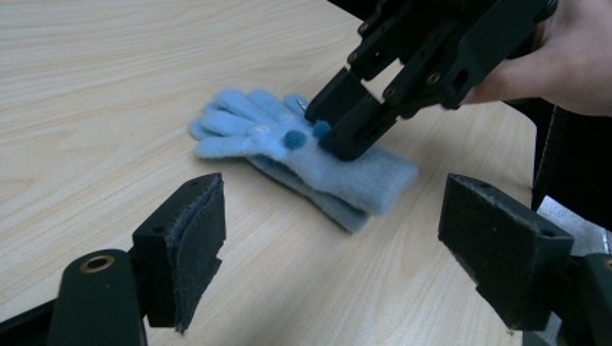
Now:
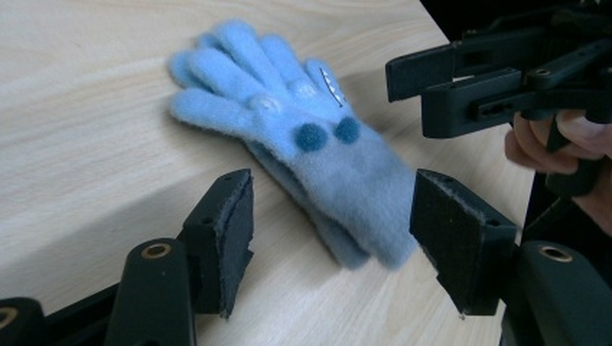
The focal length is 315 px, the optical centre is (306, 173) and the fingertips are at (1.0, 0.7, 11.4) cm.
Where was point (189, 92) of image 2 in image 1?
[206, 140]
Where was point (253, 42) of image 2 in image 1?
[242, 98]
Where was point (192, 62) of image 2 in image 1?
[204, 121]
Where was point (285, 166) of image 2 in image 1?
[281, 164]
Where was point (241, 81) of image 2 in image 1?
[239, 123]
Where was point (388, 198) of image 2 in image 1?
[364, 167]
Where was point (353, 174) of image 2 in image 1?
[333, 158]
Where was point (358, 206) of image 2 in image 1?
[341, 177]
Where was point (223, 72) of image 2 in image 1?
[225, 121]
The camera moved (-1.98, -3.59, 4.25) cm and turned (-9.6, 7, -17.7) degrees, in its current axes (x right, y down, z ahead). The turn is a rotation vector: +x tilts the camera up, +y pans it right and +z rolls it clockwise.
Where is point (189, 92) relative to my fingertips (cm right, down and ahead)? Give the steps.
In image 1: (206, 140)
Lens distortion: small
With the camera's turn undone = (206, 140) rotated by (9.6, -7, 17.7) degrees = (182, 45)
Parallax in y = 45 − 92 = -47 px
Pixels from centre = 45 − 173 = -128 px
Depth = (focal length × move down − pixels from centre × move ahead) / parallax = (315 × (-3.59) − (-128) × 4.25) / (-47) = (-1130.85 − (-544)) / (-47) = -586.85 / (-47) = 12.5 cm
Right of the camera = (x − centre x) × depth / focal length = (189 − 306) × 12.5 / 315 = -4.6 cm
Down from the camera = (y − centre y) × depth / focal length = (92 − 173) × 12.5 / 315 = -3.2 cm
Offset = (right, down, depth) − fingertips = (-4.6, -3.2, 12.5) − (1.0, 0.7, 11.4) = (-5.6, -3.9, 1.1) cm
Would closing now pinch that exact spot? no
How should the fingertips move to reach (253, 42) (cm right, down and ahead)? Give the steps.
In image 1: (242, 98)
Lens distortion: small
With the camera's turn undone = (242, 98) rotated by (9.6, -7, 17.7) degrees = (233, 13)
Parallax in y = 13 − 42 = -29 px
Pixels from centre = 13 − 173 = -160 px
Depth = (focal length × move down − pixels from centre × move ahead) / parallax = (315 × (-3.59) − (-160) × 4.25) / (-29) = (-1130.85 − (-680)) / (-29) = -450.85 / (-29) = 15.5 cm
Right of the camera = (x − centre x) × depth / focal length = (253 − 306) × 15.5 / 315 = -2.6 cm
Down from the camera = (y − centre y) × depth / focal length = (42 − 173) × 15.5 / 315 = -6.4 cm
Offset = (right, down, depth) − fingertips = (-2.6, -6.4, 15.5) − (1.0, 0.7, 11.4) = (-3.6, -7.1, 4.1) cm
Would closing now pinch that exact spot? no
